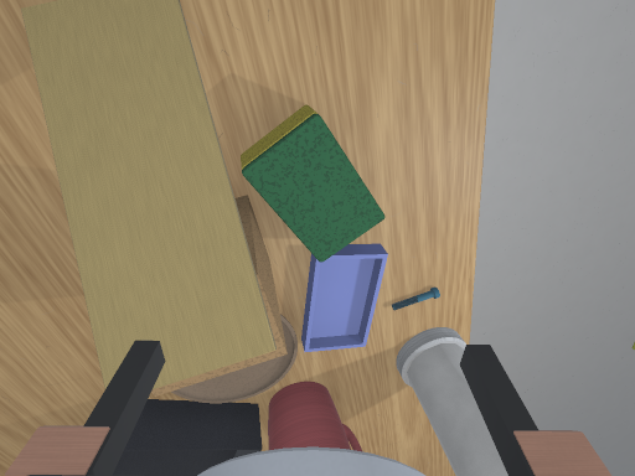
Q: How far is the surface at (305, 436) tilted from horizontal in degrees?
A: Approx. 88°.
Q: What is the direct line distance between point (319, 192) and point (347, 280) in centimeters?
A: Approx. 12.5 cm.
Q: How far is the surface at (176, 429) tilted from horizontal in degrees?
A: Approx. 90°.
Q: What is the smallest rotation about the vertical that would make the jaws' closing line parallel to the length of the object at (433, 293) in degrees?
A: Approx. 15°.
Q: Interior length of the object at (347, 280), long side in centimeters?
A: Approx. 11.1 cm.
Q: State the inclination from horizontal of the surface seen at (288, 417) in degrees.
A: Approx. 85°.
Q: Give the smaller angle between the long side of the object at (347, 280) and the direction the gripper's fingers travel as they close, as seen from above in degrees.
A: Approx. 85°.
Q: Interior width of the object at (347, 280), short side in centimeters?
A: Approx. 6.0 cm.
